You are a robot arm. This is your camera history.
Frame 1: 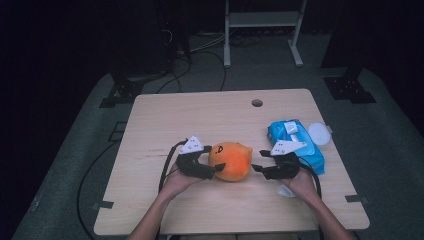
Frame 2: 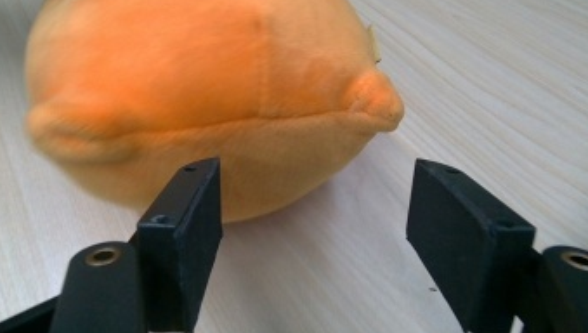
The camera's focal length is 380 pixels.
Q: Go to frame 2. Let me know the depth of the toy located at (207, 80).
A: ~11.3 cm.
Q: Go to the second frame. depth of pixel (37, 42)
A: ~12.3 cm.
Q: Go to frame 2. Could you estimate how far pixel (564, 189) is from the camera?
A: ~19.9 cm.
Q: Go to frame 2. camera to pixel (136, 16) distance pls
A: ~11.6 cm.
